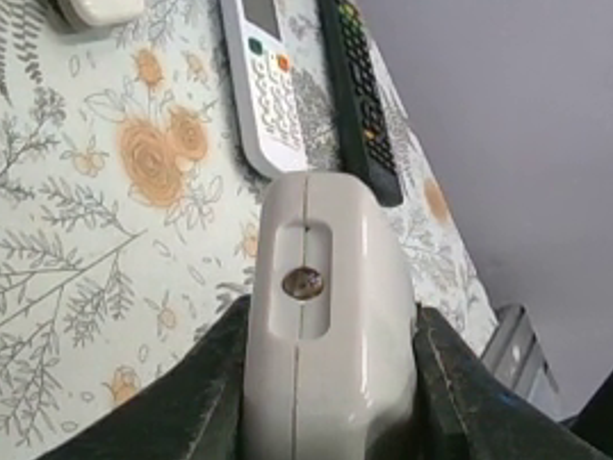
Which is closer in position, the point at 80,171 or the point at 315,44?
the point at 80,171

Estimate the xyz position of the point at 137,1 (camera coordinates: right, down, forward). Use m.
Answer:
(-0.079, -0.108, 0.422)

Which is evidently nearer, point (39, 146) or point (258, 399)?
point (258, 399)

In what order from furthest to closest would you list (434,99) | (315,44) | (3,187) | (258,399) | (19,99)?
(434,99)
(315,44)
(19,99)
(3,187)
(258,399)

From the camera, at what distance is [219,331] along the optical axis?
0.419 feet

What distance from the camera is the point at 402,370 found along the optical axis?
107 millimetres

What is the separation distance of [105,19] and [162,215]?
9.2 centimetres

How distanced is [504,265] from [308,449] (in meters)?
0.746

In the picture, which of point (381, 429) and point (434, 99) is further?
point (434, 99)

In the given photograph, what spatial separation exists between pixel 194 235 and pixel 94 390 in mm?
110

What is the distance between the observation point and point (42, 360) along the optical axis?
13.06 inches

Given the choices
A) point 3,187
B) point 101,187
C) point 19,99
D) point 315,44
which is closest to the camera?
point 3,187

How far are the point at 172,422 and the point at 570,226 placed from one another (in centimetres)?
73.6

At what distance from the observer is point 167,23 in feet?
1.582

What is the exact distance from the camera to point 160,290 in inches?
15.85

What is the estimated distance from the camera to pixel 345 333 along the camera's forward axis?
10.3cm

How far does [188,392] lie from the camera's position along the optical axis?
0.102m

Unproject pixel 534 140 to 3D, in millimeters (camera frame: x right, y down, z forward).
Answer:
(200, -79, 774)

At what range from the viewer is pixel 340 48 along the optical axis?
0.644 m

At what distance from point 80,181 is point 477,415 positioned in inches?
12.25

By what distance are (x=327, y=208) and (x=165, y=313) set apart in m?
0.293

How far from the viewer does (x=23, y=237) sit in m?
0.344

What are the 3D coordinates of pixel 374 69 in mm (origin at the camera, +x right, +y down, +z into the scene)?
(56, -130, 721)
